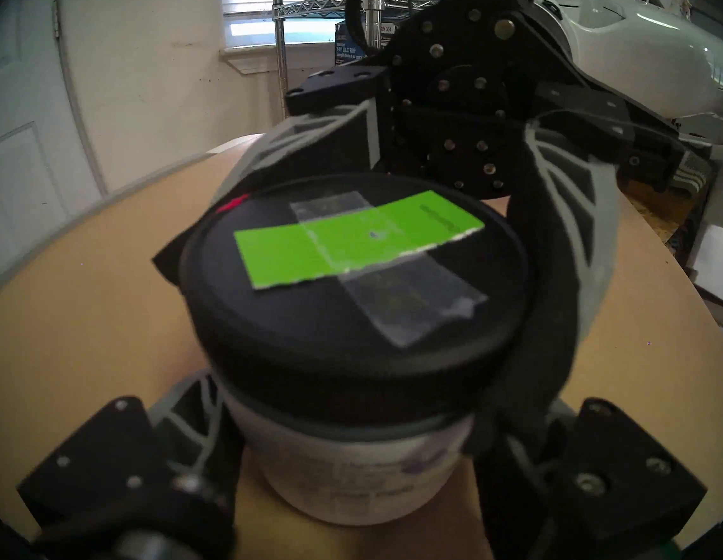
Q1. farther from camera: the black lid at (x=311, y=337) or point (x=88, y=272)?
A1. point (x=88, y=272)

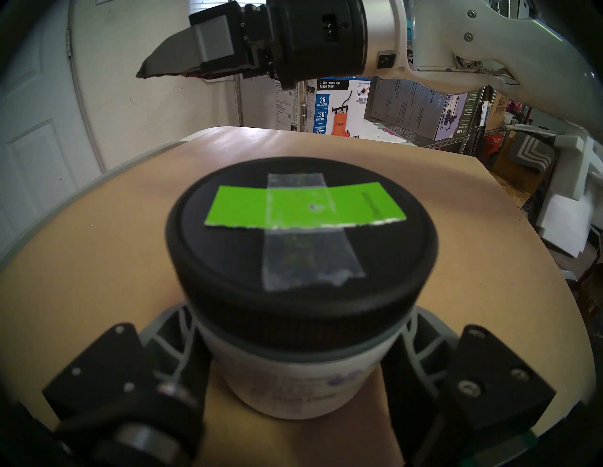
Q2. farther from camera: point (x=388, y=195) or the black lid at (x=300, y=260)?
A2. point (x=388, y=195)

